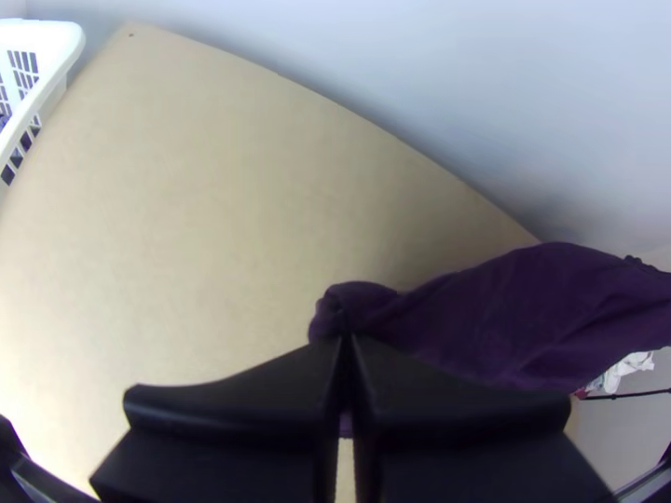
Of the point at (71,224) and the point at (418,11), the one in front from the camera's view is the point at (71,224).
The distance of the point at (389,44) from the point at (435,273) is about 35 cm.
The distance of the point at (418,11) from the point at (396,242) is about 33 cm.
